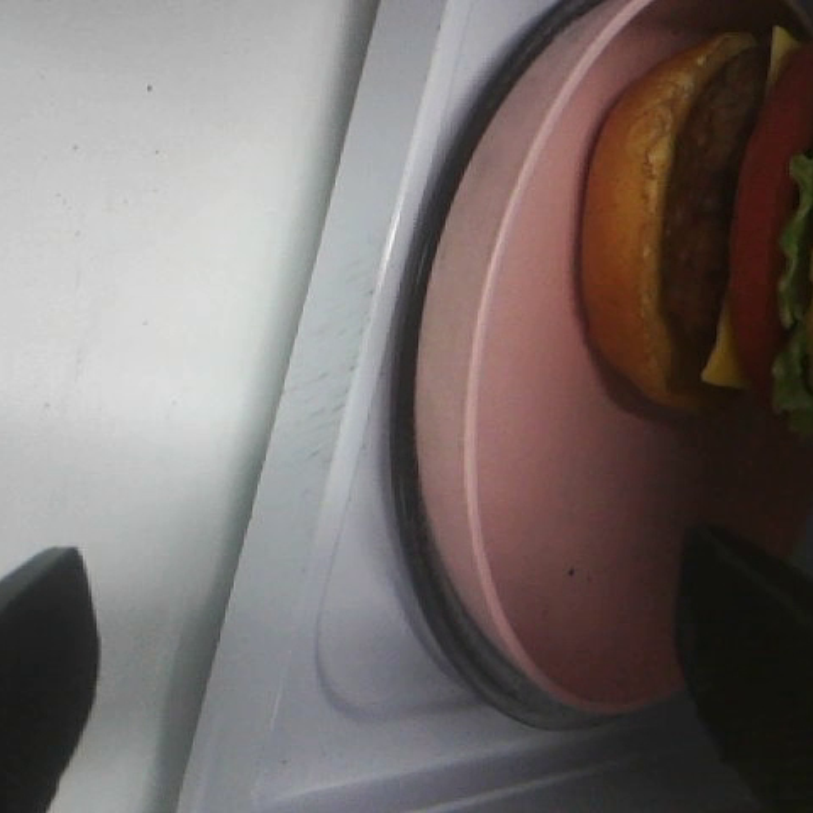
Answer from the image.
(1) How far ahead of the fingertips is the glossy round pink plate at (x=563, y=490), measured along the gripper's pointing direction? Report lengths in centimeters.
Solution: 12.7 centimeters
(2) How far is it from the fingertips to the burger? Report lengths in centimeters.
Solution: 13.8 centimeters
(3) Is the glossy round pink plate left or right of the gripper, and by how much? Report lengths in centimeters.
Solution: 6.1 centimeters to the right
